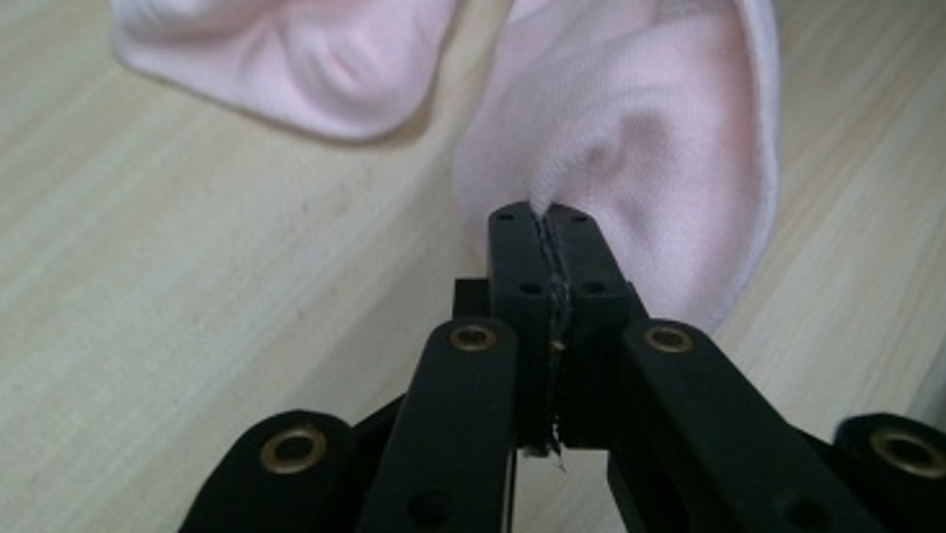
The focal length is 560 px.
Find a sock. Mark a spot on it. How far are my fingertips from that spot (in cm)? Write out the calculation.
Where the fingertips would meet: at (536, 260), depth ≈ 11.4 cm
Sock: at (285, 9), depth ≈ 16.1 cm
Forward = object depth - fingertip depth = 16.1 - 11.4 = 4.7 cm
Right of the fingertips ≈ -6.8 cm
Down from the fingertips ≈ -6.9 cm
Total distance = √(forward² + right² + down²) = √(4.7² + (-6.8)² + (-6.9)²) = 10.8 cm
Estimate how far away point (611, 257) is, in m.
0.084
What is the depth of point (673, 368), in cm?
6.6
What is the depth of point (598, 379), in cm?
7.8
